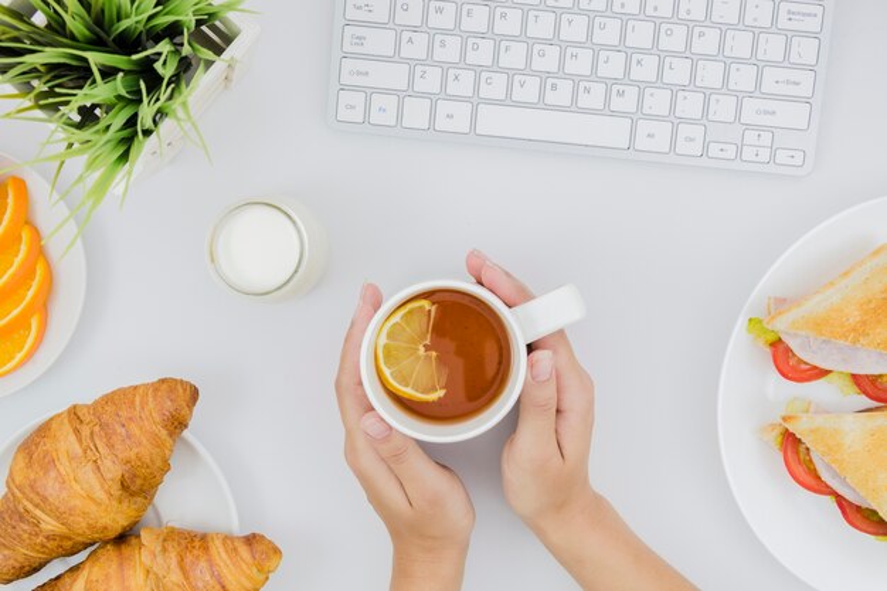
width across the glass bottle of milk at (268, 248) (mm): 64
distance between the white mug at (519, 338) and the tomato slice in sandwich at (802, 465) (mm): 198
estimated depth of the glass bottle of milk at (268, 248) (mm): 715
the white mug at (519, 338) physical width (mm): 77
